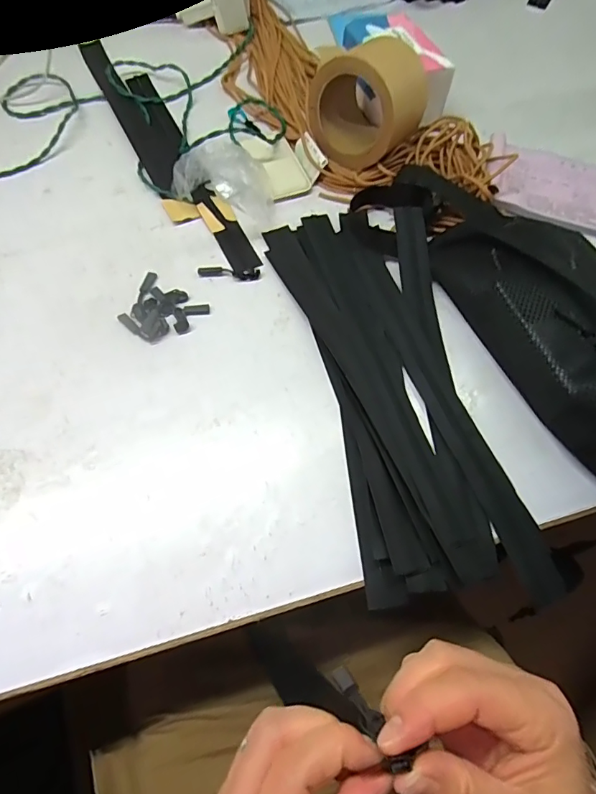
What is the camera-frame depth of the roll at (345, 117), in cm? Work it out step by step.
Edges: (368, 40), (368, 167)
Real size across the line of sight ~ 13.4 cm
Size in the image = 167 - 40 = 127 px
Focal length ~ 460 px
Distance = focal length * real size / size in the image = 460 * 13.4 / 127 = 48.5 cm
